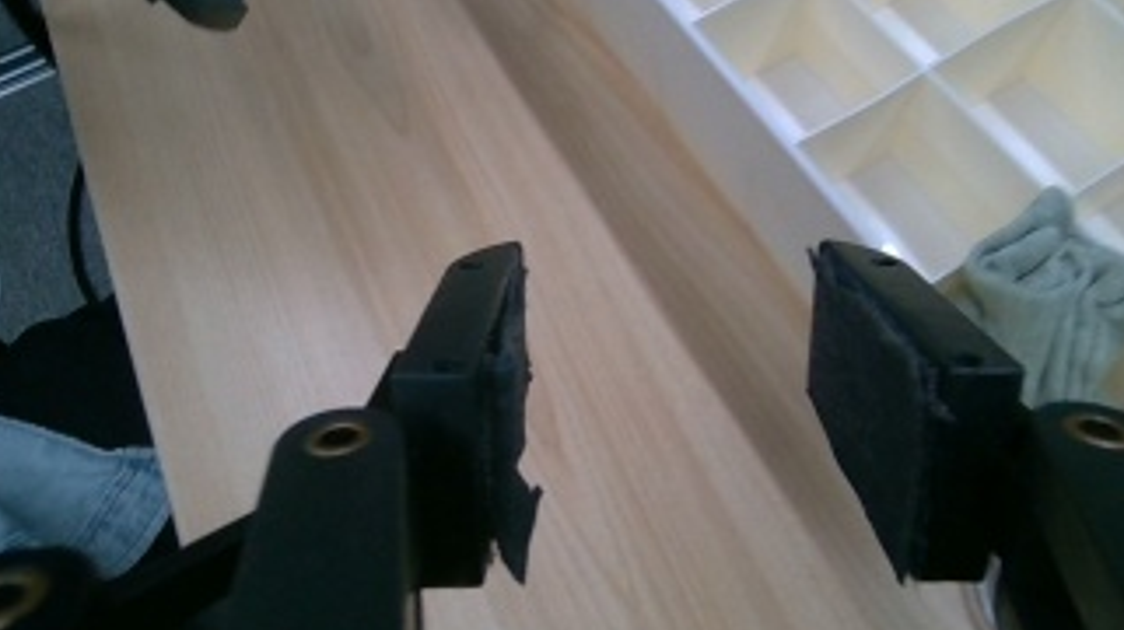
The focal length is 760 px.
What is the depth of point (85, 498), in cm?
35.1
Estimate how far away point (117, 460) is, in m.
0.359
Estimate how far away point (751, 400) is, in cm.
24.6
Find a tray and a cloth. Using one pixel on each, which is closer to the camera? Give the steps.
Tray: at (670, 40), depth ≈ 23.5 cm
Cloth: at (1052, 292), depth ≈ 20.4 cm
Comparison: 20.4 < 23.5
Closer to the camera: cloth
